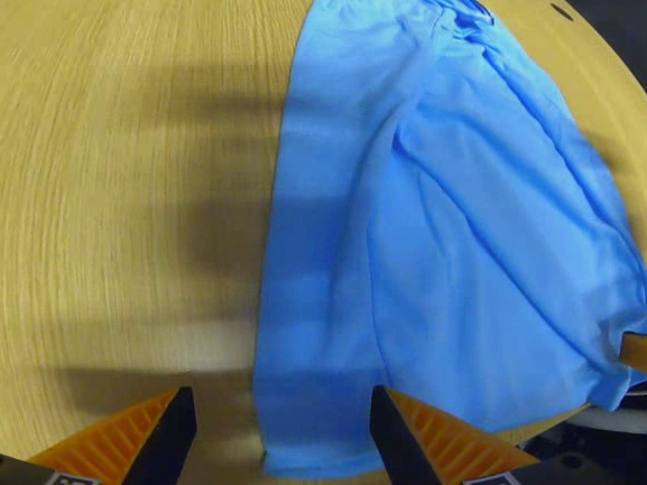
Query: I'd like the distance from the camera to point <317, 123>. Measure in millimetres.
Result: Looks like 196 mm.
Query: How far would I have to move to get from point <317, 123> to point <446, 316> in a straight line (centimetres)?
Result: Somewhere around 14.1 cm.
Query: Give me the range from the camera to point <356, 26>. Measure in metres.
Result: The camera is 0.228 m from point <356, 26>.
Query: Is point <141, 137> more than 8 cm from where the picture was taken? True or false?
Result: True
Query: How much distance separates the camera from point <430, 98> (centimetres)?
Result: Looks like 21.9 cm.
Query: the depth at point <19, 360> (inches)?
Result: I'd say 5.0 in.
